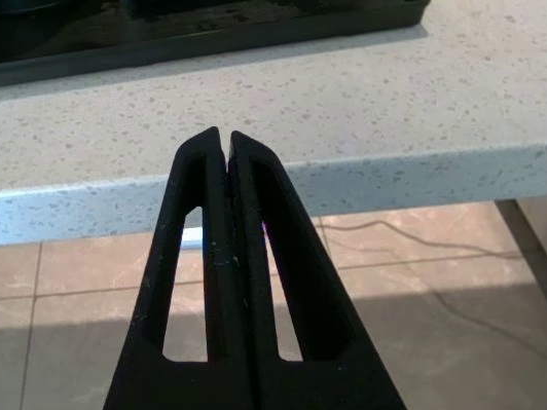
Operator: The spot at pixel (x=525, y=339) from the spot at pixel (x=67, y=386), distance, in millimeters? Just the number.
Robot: 844
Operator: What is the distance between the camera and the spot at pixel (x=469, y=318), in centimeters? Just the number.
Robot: 132.9
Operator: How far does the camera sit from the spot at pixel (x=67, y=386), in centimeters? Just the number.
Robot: 118.7
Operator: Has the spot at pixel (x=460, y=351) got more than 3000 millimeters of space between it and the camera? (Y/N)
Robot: N.
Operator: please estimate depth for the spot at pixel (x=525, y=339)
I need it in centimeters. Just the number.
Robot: 130.7
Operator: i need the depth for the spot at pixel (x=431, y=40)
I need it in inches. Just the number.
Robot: 15.8
